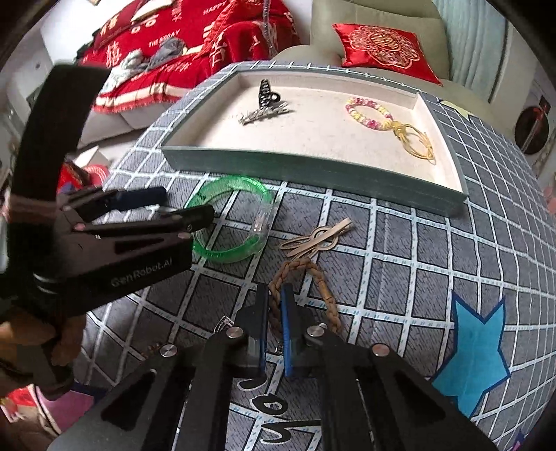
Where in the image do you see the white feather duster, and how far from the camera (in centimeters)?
I don't see a white feather duster.
The beige knotted clip is how far from the camera (centimeters)?
Its depth is about 15.4 centimeters.
camera to the point at (401,246) distance pls
Answer in centimeters.
Its depth is about 14.6 centimeters.
